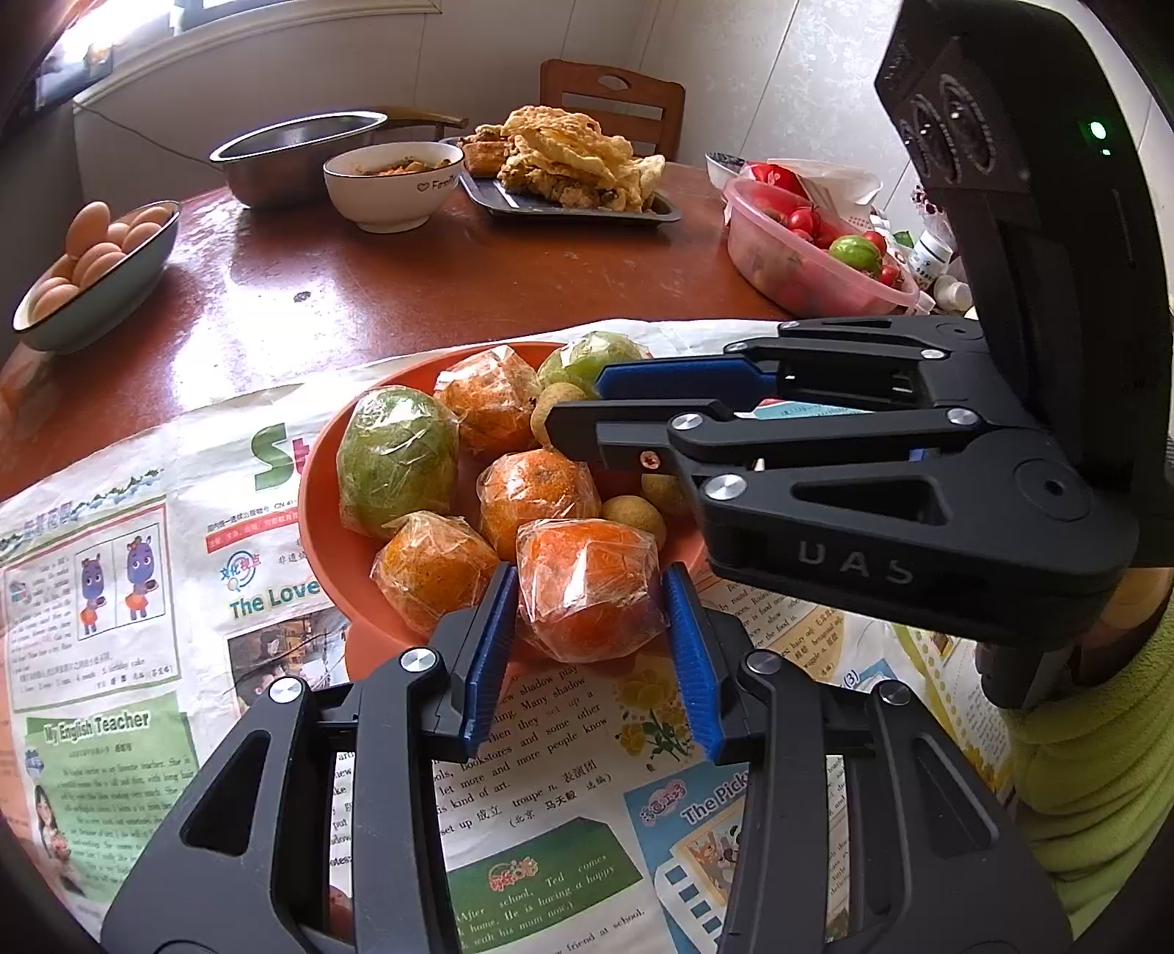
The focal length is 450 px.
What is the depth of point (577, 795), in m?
0.117
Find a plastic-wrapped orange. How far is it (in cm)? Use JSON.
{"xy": [588, 577], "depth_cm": 10.2}
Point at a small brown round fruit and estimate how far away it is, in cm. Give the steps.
Location: (633, 511)
Edges: (608, 499), (666, 532)
Size in pixels = √((666 − 608)² + (532 − 499)²) = 67 px
Real size ≈ 2.4 cm
Depth = focal length × real size ÷ size in pixels = 450 × 2.4 ÷ 67 = 16.1 cm
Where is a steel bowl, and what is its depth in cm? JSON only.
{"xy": [271, 166], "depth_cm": 24.7}
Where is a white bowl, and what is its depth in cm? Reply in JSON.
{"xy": [381, 203], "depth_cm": 25.8}
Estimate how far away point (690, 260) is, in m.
0.362
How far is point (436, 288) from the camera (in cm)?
25.8
